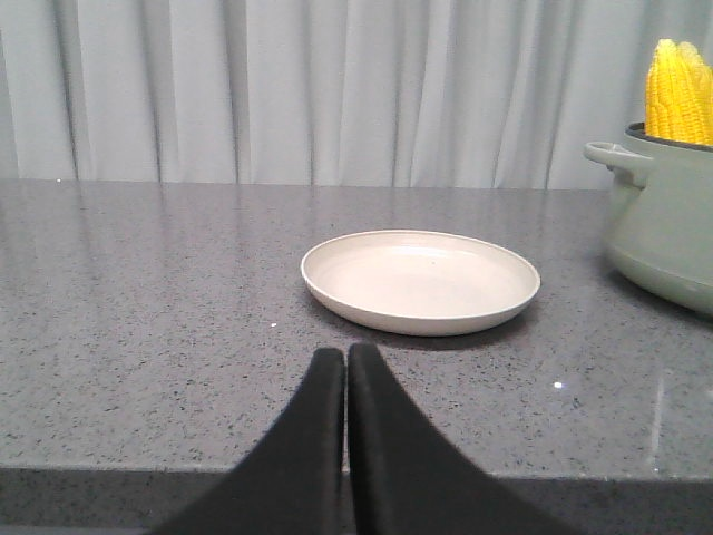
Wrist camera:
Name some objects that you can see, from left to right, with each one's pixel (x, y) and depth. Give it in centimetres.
- white shallow bowl: [400, 281], 48.5 cm
- gray-green pot: [658, 234], 43.2 cm
- yellow corn cob: [679, 83], 47.9 cm

